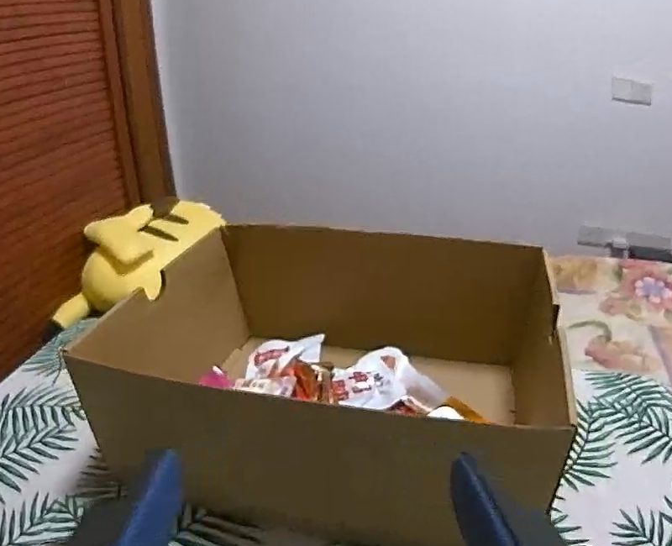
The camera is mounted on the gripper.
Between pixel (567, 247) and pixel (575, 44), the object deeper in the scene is pixel (567, 247).
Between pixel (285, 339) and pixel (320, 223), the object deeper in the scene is pixel (320, 223).
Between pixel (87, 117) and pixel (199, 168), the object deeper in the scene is pixel (199, 168).
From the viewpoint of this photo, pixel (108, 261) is 1.01 m away.
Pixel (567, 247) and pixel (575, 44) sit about 0.82 m from each other.
